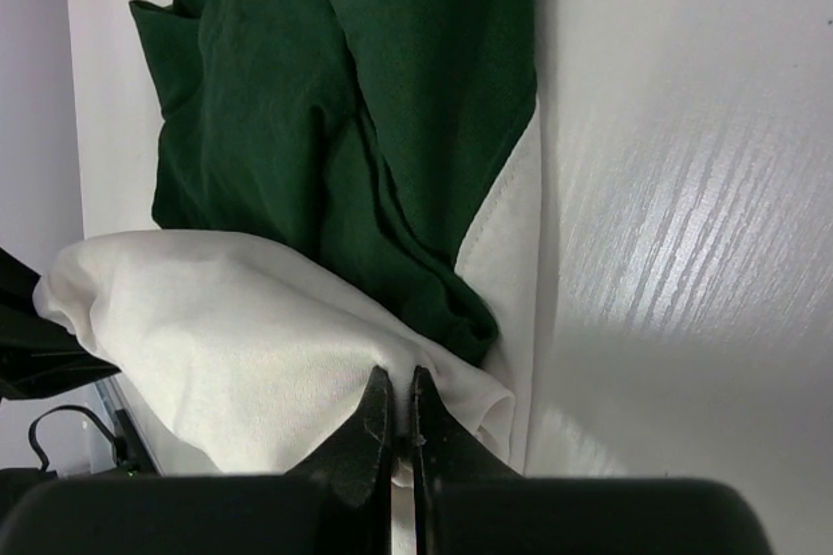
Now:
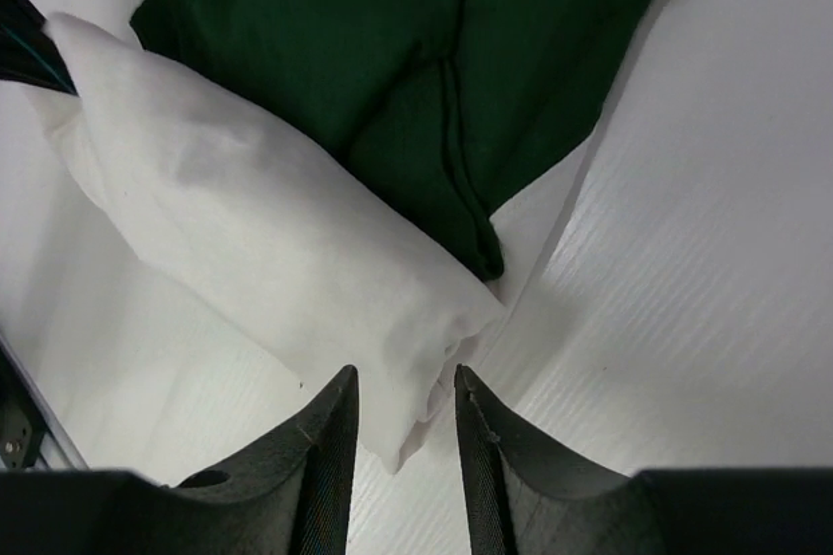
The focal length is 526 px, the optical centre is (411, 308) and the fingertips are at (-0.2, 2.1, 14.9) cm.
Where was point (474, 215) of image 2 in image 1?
[436, 272]
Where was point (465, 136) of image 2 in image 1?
[395, 185]
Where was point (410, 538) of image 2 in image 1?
out of view
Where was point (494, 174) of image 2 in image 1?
[440, 218]
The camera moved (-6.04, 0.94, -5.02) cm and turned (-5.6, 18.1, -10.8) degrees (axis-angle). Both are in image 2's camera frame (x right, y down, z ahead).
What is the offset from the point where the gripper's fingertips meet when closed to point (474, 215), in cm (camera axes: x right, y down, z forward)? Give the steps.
In image 1: (436, 272)
Lens distortion: small
With the camera's turn undone = (436, 272) rotated by (5.6, -18.1, 10.8) degrees = (278, 207)
Parallax in x = 278 - 474 = -196 px
Pixels from centre = 278 - 411 = -133 px
Depth = (focal length × move right - pixels from centre × move ahead) / parallax = (526 × (-6.04) - (-133) × (-5.02)) / (-196) = (-3177.04 - 667.66) / (-196) = -3844.7 / (-196) = 19.6 cm
Right of the camera = (x - centre x) × depth / focal length = (474 - 411) × 19.6 / 526 = 2.3 cm
Down from the camera = (y - centre y) × depth / focal length = (215 - 308) × 19.6 / 526 = -3.5 cm
Offset = (right, down, depth) - fingertips = (2.3, -3.5, 19.6) - (-0.2, 2.1, 14.9) = (2.5, -5.6, 4.7) cm
Is that point where the fingertips would close? no
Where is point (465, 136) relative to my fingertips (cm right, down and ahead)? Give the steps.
In image 1: (395, 185)
Lens distortion: small
With the camera's turn undone = (395, 185) rotated by (5.6, -18.1, 10.8) degrees = (250, 103)
Parallax in x = 250 - 465 = -215 px
Pixels from centre = 250 - 411 = -161 px
Depth = (focal length × move right - pixels from centre × move ahead) / parallax = (526 × (-6.04) - (-161) × (-5.02)) / (-215) = (-3177.04 - 808.22) / (-215) = -3985.26 / (-215) = 18.5 cm
Right of the camera = (x - centre x) × depth / focal length = (465 - 411) × 18.5 / 526 = 1.9 cm
Down from the camera = (y - centre y) × depth / focal length = (136 - 308) × 18.5 / 526 = -6.0 cm
Offset = (right, down, depth) - fingertips = (1.9, -6.0, 18.5) - (-0.2, 2.1, 14.9) = (2.1, -8.1, 3.6) cm
Is that point where the fingertips would close? no
